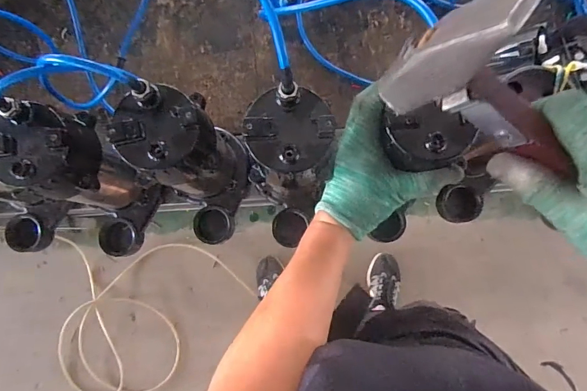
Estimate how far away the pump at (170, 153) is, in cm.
47.5
